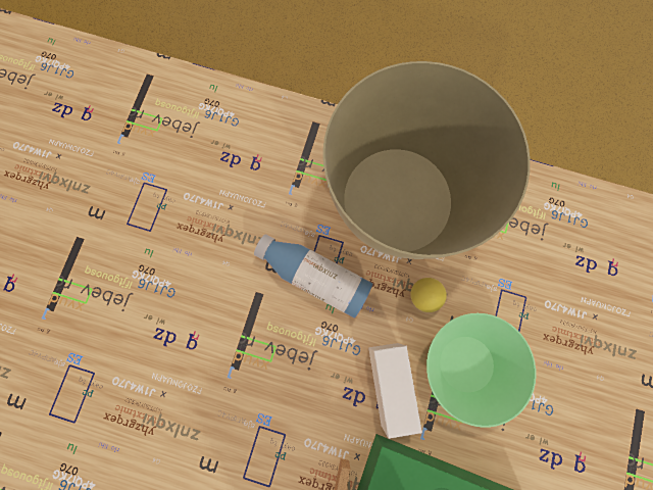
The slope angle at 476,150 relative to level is 79 deg.
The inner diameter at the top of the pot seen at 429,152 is 195 millimetres.
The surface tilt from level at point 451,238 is 77 deg.
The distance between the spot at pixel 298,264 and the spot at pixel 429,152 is 230 millimetres.
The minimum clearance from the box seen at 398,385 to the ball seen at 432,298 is 47 millimetres.
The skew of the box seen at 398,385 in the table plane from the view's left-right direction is 82 deg.
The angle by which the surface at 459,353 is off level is 0 deg.
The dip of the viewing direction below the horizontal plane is 79 deg.
